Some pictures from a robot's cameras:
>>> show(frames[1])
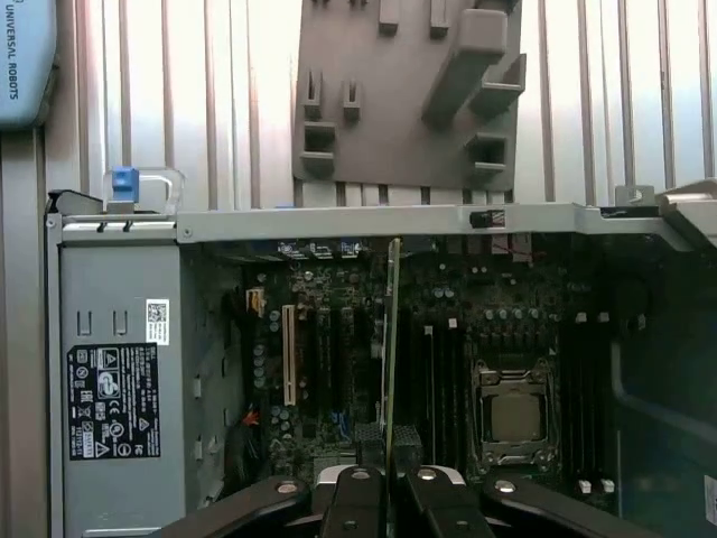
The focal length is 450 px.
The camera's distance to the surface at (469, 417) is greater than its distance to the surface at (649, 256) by 7.2 centimetres.
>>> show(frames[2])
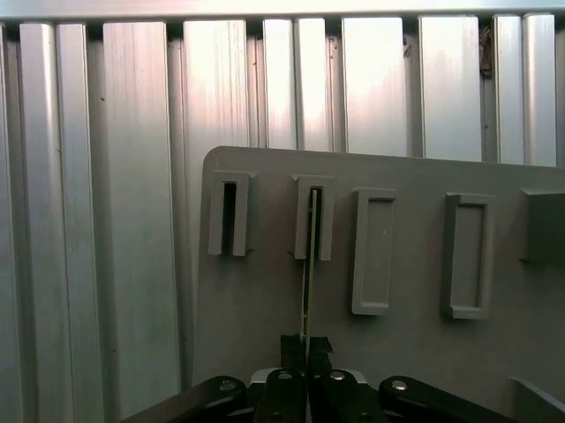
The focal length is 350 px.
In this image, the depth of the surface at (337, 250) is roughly 16.6 centimetres.
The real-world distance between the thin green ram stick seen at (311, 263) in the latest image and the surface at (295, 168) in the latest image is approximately 4.7 centimetres.
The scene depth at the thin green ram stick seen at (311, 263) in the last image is 14.8 centimetres.
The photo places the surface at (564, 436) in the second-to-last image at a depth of 39.8 centimetres.
